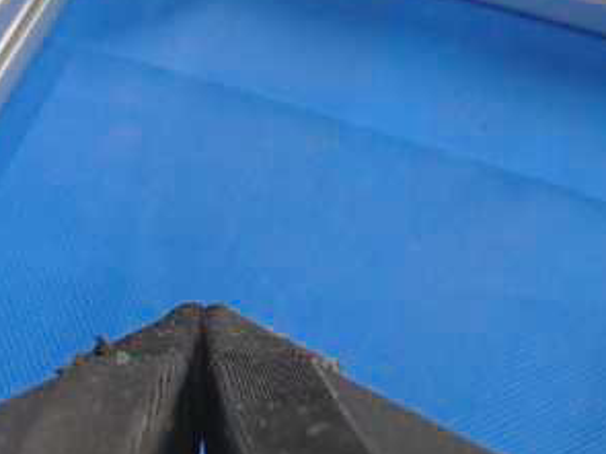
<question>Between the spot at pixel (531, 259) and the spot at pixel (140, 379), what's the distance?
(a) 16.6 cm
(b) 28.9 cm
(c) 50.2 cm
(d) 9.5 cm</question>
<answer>a</answer>
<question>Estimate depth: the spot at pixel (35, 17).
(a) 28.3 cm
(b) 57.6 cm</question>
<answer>a</answer>
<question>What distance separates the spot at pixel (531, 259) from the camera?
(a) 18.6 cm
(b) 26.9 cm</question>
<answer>b</answer>
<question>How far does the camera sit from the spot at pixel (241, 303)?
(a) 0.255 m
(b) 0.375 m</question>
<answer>a</answer>
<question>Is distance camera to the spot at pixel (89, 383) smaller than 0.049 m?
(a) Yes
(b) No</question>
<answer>b</answer>
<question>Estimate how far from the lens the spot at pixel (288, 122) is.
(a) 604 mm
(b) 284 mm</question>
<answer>b</answer>
